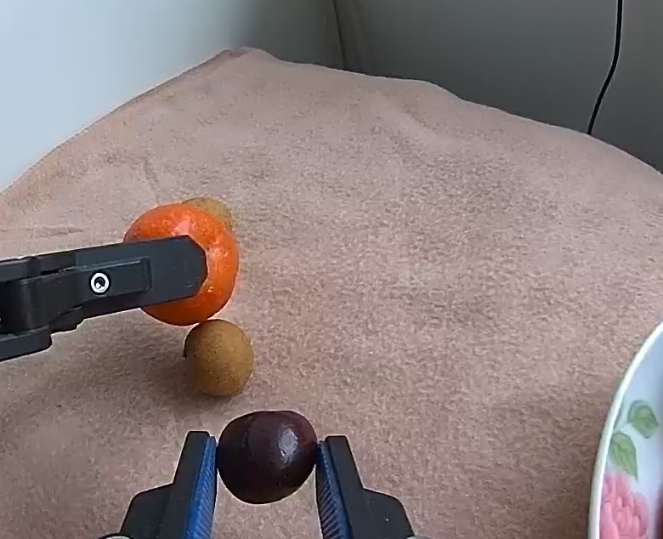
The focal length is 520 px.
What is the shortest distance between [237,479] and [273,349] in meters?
0.08

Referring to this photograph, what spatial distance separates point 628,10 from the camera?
0.973ft

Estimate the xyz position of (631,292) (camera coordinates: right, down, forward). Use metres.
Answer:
(0.121, 0.006, 0.185)

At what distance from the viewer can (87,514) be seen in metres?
0.14

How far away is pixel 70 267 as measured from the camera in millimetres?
114

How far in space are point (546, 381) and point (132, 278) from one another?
0.13 m

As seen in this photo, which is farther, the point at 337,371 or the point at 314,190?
the point at 314,190

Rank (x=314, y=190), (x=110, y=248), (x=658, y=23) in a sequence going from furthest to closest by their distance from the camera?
(x=658, y=23) > (x=314, y=190) > (x=110, y=248)

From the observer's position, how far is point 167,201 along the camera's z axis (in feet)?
0.87

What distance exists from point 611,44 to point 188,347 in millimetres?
357

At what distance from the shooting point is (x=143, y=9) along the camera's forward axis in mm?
323

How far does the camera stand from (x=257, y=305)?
0.21m

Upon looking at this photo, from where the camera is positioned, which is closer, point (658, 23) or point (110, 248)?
point (110, 248)

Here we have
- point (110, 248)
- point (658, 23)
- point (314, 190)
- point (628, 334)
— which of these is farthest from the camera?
point (658, 23)

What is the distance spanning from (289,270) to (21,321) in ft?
0.45

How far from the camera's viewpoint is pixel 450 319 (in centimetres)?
18.9

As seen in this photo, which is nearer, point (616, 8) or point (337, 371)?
point (337, 371)

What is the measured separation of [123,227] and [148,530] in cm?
20.2

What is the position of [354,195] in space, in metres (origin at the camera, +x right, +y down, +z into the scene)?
(0.011, -0.035, 0.245)

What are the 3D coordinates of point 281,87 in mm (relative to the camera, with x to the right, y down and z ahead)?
(-30, -122, 334)

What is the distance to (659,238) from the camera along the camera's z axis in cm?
20.4

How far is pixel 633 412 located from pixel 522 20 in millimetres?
342

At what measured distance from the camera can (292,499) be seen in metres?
0.15
